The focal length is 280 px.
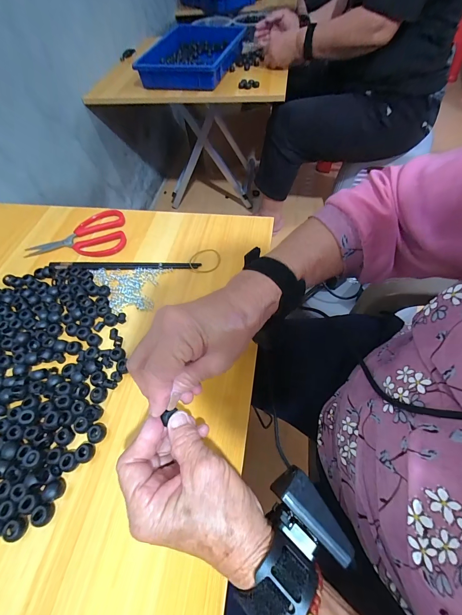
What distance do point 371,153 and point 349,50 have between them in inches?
11.44

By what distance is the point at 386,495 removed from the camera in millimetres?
234

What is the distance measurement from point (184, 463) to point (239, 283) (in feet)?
0.513

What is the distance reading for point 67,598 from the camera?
230 millimetres

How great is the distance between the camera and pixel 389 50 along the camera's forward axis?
73.3cm

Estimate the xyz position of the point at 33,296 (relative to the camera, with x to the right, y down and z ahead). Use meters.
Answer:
(-0.277, -0.015, 0.394)

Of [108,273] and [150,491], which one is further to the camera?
[108,273]

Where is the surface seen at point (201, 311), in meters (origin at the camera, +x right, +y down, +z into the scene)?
(-0.024, 0.003, 0.224)

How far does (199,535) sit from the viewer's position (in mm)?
190

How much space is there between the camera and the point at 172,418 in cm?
24.7

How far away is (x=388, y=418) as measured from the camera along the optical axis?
254mm

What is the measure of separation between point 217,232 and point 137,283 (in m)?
0.152

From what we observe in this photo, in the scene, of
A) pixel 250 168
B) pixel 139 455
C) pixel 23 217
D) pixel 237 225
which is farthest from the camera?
pixel 250 168

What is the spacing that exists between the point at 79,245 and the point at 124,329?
194 mm

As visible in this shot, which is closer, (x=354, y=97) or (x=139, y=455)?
(x=139, y=455)

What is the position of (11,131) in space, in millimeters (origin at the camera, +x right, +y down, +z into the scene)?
(-510, -411, 654)

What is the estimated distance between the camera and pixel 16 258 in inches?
18.20

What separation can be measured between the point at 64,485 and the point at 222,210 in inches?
51.65

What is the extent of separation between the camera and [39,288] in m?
0.407

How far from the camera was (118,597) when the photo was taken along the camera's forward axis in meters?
0.228

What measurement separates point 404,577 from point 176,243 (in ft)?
1.451

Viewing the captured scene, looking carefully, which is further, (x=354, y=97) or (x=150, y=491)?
(x=354, y=97)

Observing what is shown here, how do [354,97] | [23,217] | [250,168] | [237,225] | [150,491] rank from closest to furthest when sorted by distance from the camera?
[150,491] < [237,225] < [23,217] < [354,97] < [250,168]
